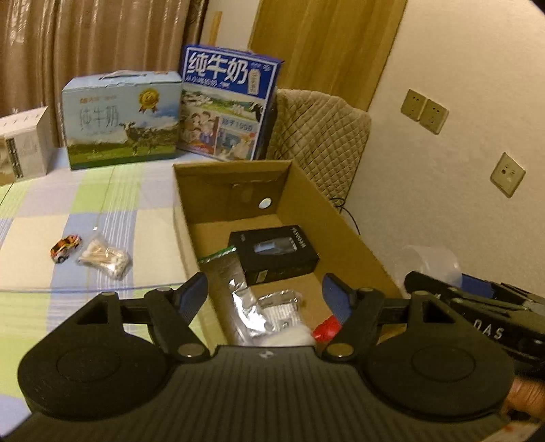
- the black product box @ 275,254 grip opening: 0.085 meters
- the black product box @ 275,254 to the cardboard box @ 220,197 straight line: 0.139 meters
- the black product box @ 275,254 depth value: 0.383 meters
